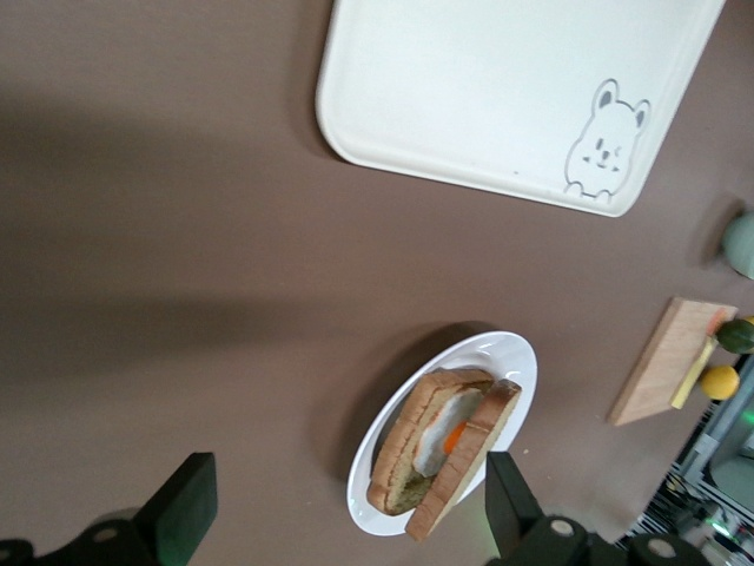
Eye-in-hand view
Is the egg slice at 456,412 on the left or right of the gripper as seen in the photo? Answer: Right
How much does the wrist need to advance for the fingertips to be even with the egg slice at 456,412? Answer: ~8.6 in
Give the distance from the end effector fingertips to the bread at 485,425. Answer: ~8.6 in
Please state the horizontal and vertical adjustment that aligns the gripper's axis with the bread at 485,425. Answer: Right 3.6 in; down 2.4 in
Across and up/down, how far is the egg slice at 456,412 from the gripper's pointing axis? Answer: Right 2.9 in; down 2.4 in
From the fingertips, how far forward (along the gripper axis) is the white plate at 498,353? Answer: ~9.9 in
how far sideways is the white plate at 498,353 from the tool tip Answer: Right 4.6 in
